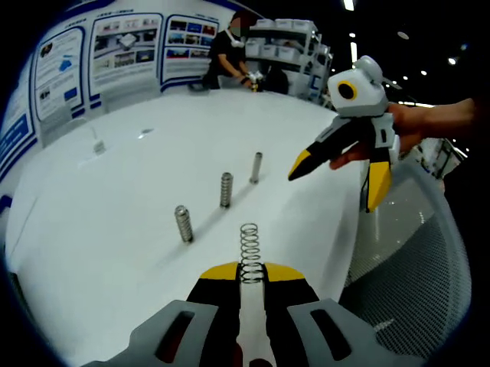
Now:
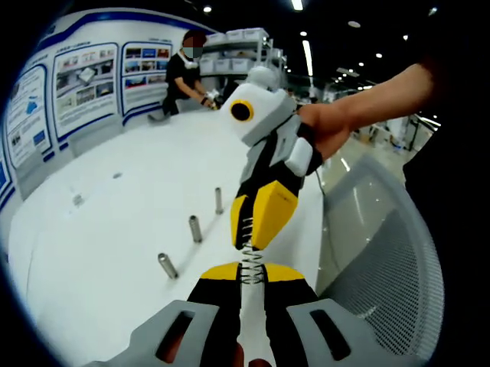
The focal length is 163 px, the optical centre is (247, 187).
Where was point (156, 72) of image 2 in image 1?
[200, 47]
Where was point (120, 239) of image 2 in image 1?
[135, 190]
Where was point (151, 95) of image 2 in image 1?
[192, 69]
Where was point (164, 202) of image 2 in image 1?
[194, 161]
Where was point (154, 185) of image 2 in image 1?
[185, 144]
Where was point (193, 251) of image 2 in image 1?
[216, 217]
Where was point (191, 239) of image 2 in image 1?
[217, 201]
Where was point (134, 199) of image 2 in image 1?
[161, 154]
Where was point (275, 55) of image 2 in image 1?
[322, 51]
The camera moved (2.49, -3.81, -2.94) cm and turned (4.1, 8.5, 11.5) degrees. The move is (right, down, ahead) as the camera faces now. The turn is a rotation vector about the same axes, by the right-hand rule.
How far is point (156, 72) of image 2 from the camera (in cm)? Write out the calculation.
Same point in image 1: (200, 47)
Lens distortion: too large to triangulate
Depth by eye ~ 172.2 cm
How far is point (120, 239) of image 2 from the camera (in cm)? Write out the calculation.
Same point in image 1: (135, 190)
Lens distortion: too large to triangulate
Depth by eye ~ 23.1 cm
